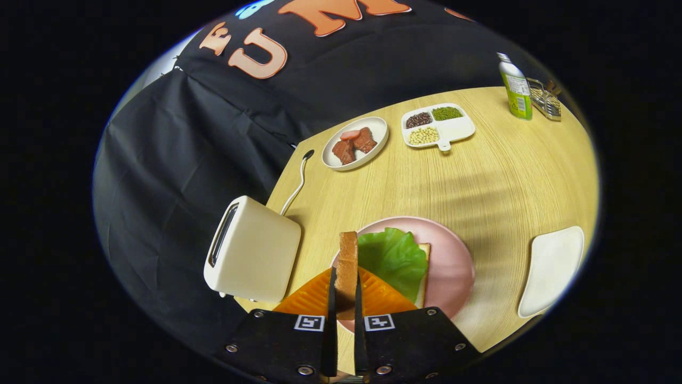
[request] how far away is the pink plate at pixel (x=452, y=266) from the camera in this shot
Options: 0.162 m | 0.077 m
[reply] 0.162 m
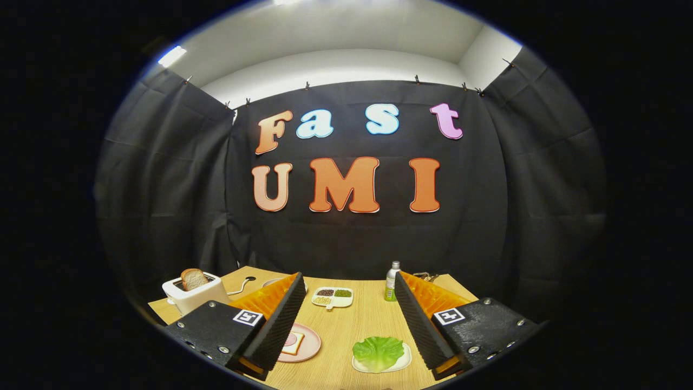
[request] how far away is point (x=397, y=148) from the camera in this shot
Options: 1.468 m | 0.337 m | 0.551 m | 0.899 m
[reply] 0.899 m
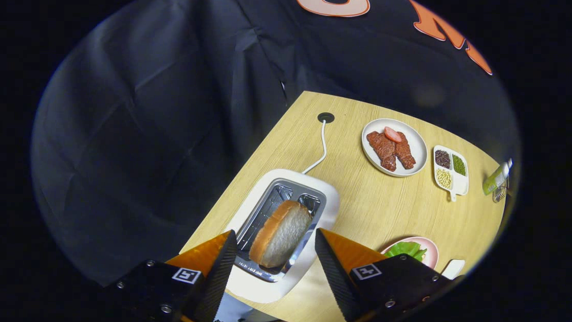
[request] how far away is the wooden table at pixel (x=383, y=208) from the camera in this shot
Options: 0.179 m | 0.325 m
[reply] 0.325 m
